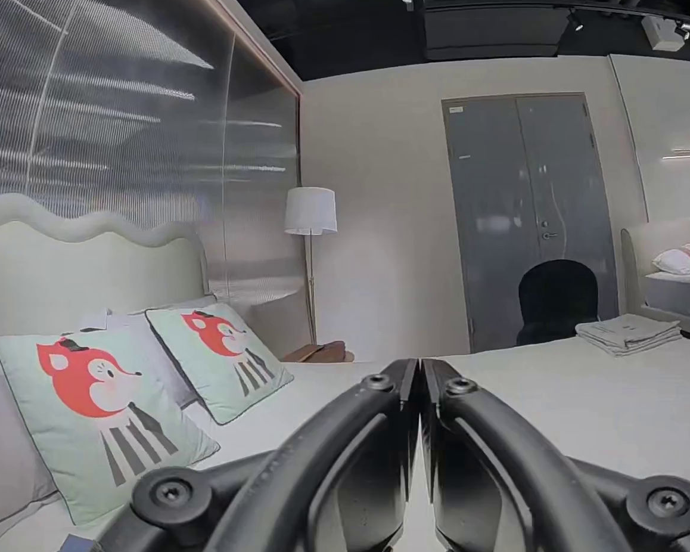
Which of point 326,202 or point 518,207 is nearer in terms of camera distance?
point 326,202

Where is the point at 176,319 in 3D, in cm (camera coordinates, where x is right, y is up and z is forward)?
(-54.5, -15.1, 102.5)

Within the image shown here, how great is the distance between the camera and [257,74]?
2.309 m

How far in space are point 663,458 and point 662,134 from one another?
139.25 inches

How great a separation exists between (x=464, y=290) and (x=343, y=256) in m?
1.093

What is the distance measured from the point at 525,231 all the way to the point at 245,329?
241.7 centimetres

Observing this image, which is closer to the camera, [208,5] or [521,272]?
[208,5]

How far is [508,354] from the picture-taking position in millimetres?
1146

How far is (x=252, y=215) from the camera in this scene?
7.458ft

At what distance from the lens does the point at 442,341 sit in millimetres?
2835

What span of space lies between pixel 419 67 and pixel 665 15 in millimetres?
2455

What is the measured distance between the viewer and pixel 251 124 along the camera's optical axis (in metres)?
2.277

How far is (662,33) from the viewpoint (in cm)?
178.3

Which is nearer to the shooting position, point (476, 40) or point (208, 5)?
point (208, 5)

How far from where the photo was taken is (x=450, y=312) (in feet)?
9.206

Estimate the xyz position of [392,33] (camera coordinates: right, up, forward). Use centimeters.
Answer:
(36.9, 242.8, 279.8)

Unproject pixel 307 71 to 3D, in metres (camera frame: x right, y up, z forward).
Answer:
(-0.482, 2.067, 3.097)

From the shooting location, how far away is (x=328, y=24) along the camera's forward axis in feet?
9.891

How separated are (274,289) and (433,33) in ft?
8.086

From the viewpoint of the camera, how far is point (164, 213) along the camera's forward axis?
1.462 metres

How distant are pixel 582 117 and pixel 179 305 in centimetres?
344.0
